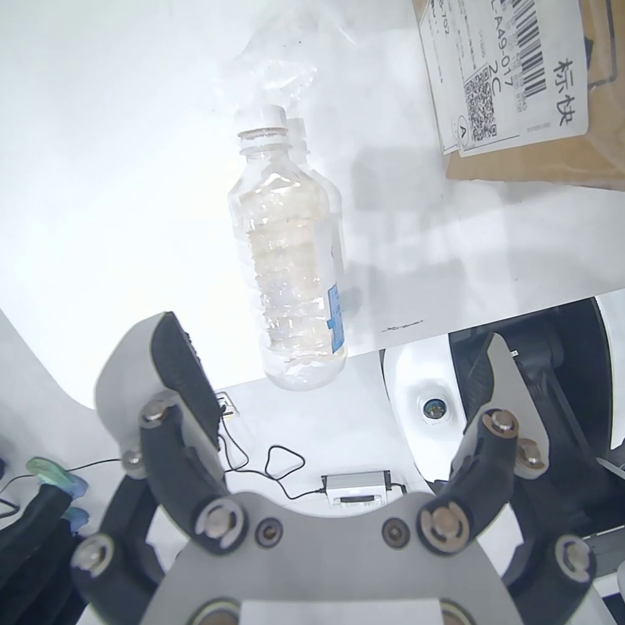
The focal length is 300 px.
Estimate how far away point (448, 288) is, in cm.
24.9
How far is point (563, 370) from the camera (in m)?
0.678
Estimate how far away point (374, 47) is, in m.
0.178
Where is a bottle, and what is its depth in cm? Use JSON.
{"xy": [290, 339], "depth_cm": 21.0}
